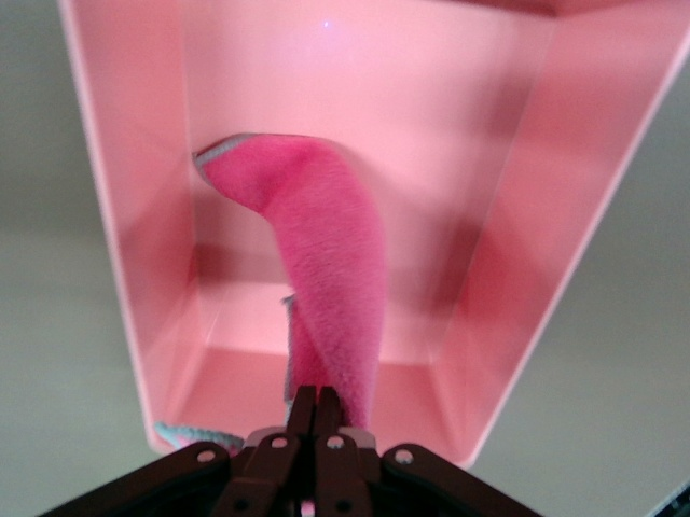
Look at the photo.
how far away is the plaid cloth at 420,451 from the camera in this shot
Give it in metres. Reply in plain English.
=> The camera can't see the plaid cloth from here.
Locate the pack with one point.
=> I can't see the pack here.
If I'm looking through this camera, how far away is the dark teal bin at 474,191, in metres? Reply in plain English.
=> I can't tell, because I don't see any dark teal bin.
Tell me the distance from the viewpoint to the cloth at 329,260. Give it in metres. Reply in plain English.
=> Somewhere near 0.190 m.
